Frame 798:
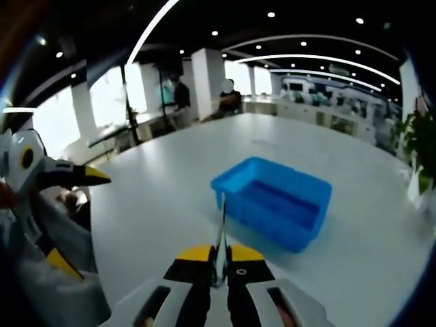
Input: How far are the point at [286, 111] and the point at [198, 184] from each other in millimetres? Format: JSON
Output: {"result_mm": 2532}
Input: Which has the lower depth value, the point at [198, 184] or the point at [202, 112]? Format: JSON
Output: {"result": "point at [198, 184]"}
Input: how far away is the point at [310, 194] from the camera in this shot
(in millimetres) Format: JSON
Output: {"result_mm": 218}
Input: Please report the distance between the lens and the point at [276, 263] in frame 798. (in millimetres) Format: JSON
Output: {"result_mm": 148}
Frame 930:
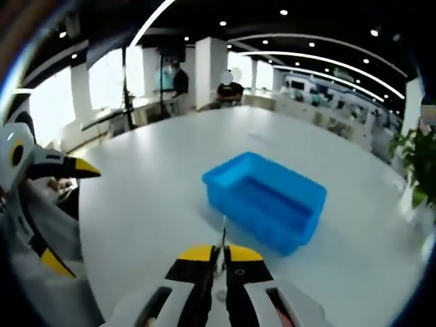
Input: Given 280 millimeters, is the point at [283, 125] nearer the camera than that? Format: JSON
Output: {"result": false}
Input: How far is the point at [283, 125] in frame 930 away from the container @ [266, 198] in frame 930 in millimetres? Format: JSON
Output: {"result_mm": 560}
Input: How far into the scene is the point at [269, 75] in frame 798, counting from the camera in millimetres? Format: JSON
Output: {"result_mm": 4489}
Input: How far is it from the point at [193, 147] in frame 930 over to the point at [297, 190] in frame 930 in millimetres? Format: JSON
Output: {"result_mm": 306}
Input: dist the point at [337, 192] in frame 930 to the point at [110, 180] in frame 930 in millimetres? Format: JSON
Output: {"result_mm": 550}
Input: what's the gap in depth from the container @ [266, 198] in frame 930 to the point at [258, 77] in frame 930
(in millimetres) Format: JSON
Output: {"result_mm": 4125}
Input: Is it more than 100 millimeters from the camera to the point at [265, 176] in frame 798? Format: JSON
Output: {"result": true}
